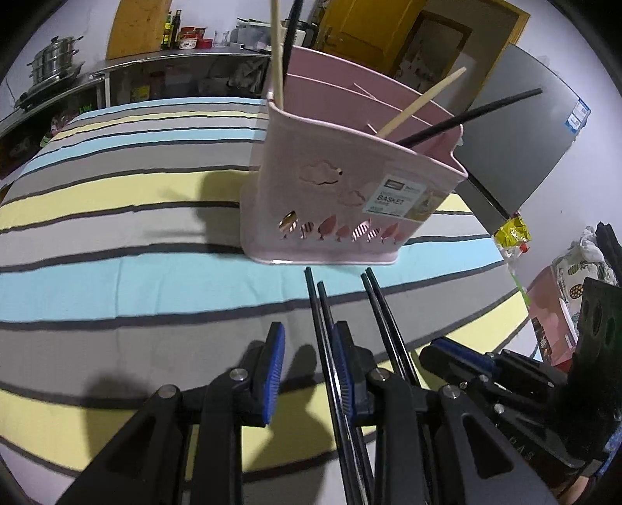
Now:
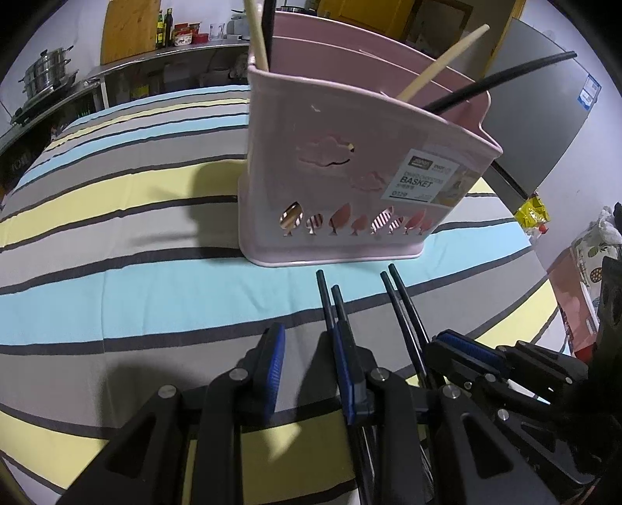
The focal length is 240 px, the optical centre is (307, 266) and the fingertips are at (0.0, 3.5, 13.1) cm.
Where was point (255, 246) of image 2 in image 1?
[255, 245]
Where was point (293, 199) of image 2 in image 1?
[291, 209]
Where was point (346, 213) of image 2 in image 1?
[332, 223]
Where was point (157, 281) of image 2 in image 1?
[169, 269]
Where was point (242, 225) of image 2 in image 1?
[244, 228]
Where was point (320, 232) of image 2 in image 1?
[310, 237]
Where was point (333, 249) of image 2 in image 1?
[320, 252]
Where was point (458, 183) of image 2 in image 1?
[427, 202]
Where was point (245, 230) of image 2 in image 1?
[246, 232]
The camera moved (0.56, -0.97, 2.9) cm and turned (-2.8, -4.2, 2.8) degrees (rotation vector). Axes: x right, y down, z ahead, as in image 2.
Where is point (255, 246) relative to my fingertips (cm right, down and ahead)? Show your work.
Match in image 1: (255, 245)
Lens distortion: small
With the camera's turn undone = (255, 245) rotated by (2.8, 4.2, -2.8) degrees = (272, 236)
Shift in x = 272 - 255 = 17 px
Pixels from centre = 272 - 307 = -35 px
Depth = (focal length · move right - pixels from centre · move ahead) / shift = (240 · 0.56 - (-35) · 2.9) / 17 = (134.4 - (-101.5)) / 17 = 235.9 / 17 = 13.9 cm
Right of the camera = (x - centre x) · depth / focal length = (255 - 307) · 13.9 / 240 = -3.0 cm
Down from the camera = (y - centre y) · depth / focal length = (246 - 266) · 13.9 / 240 = -1.2 cm
Offset = (right, down, depth) - fingertips = (-3.0, -1.2, 13.9) - (0.0, 3.5, 13.1) = (-3.0, -4.7, 0.8) cm
Would the fingertips close on that exact spot? no
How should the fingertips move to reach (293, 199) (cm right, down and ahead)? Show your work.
Match in image 1: (291, 209)
Lens distortion: small
With the camera's turn undone = (291, 209) rotated by (2.8, 4.2, -2.8) degrees = (305, 197)
Shift in x = 305 - 293 = 12 px
Pixels from centre = 305 - 307 = -2 px
Depth = (focal length · move right - pixels from centre · move ahead) / shift = (240 · 0.56 - (-2) · 2.9) / 12 = (134.4 - (-5.8)) / 12 = 140.2 / 12 = 11.7 cm
Right of the camera = (x - centre x) · depth / focal length = (293 - 307) · 11.7 / 240 = -0.7 cm
Down from the camera = (y - centre y) · depth / focal length = (199 - 266) · 11.7 / 240 = -3.3 cm
Offset = (right, down, depth) - fingertips = (-0.7, -3.3, 11.7) - (0.0, 3.5, 13.1) = (-0.7, -6.8, -1.4) cm
Would the fingertips close on that exact spot? no
